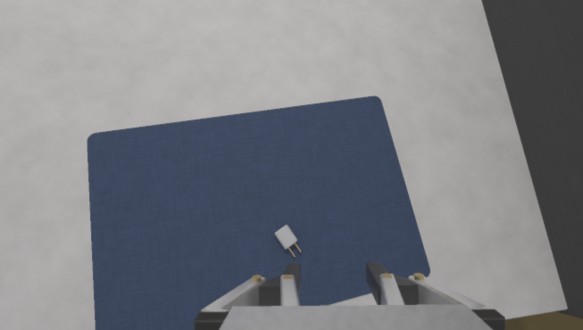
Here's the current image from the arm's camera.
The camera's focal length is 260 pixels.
Question: Find the real distance, not the image one, between the charger at column 287, row 237 and point column 553, row 247. Round it. Write numbers in words.
Answer: Fifty-three centimetres

Question: How far is point column 26, row 46 located from point column 243, row 280? Round it. Write numbers in words.
Answer: Fifty-seven centimetres

Question: How far away from the viewer does the charger at column 287, row 237 sit? Round it. Write numbers in words.
Answer: Forty-four centimetres

Question: Range to point column 510, row 193? Round it. Write numbers in words.
Answer: Fifty-one centimetres

Question: What's farther from the viewpoint: point column 348, row 43 or point column 243, row 280?
Answer: Point column 348, row 43

Question: how far is point column 186, row 220 from point column 510, row 193 in real life
Round it. Write numbers in words.
Answer: Sixty-three centimetres

Question: How far from the camera would you say point column 553, row 247 is? Round it. Write numbers in words.
Answer: Forty-eight centimetres

Question: What depth does the camera see point column 26, row 46 at? Round it. Write numbers in words.
Answer: Fifty-one centimetres

